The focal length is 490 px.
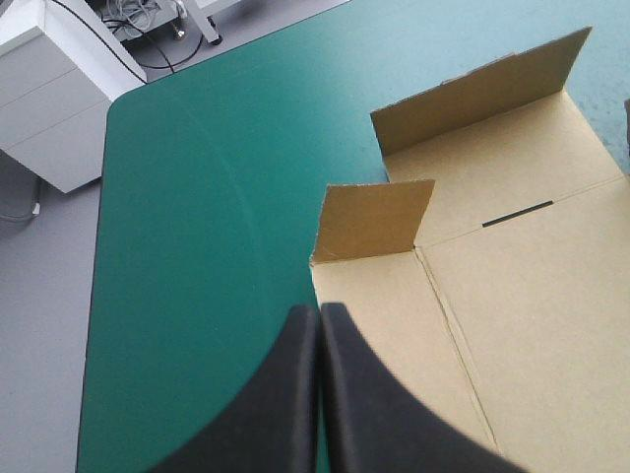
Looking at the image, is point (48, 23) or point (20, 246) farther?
point (20, 246)

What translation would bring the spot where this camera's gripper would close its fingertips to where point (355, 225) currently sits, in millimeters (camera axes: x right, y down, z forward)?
(34, -21, 265)

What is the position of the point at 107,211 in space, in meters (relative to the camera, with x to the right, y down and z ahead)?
(-0.248, -0.001, 0.596)

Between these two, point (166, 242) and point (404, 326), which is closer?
point (404, 326)

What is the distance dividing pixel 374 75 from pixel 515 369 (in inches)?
13.54

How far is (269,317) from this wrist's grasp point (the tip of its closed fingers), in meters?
0.342

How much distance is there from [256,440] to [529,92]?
461 mm

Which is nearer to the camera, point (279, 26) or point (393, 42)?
point (393, 42)

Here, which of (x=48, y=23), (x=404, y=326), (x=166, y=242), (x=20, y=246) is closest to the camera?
(x=404, y=326)

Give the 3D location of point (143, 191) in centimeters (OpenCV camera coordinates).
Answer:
(-20.4, -2.5, 59.3)

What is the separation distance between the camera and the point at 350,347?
0.093m

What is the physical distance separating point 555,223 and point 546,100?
13.1cm

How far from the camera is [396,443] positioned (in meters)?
0.063

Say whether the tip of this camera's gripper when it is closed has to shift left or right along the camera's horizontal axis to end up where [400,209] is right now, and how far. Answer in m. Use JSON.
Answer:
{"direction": "right", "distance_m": 0.069}

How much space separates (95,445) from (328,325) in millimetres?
444

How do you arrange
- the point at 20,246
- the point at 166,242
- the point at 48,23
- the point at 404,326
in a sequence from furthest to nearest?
the point at 20,246, the point at 48,23, the point at 166,242, the point at 404,326

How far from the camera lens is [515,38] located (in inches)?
20.30

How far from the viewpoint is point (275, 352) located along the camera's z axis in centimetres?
9.3

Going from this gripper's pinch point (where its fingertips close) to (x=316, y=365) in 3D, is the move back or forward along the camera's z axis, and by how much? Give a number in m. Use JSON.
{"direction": "back", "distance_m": 0.024}

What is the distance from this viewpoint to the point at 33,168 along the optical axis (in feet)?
5.587

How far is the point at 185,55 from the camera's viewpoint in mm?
2051

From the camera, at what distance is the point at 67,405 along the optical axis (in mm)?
1411

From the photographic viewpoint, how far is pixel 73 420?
1382 millimetres

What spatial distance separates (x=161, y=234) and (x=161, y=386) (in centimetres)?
16.9

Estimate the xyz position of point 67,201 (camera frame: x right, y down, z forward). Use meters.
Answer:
(-0.918, -0.040, 1.851)

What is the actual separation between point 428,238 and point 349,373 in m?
0.366

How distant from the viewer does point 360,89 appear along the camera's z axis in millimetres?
554
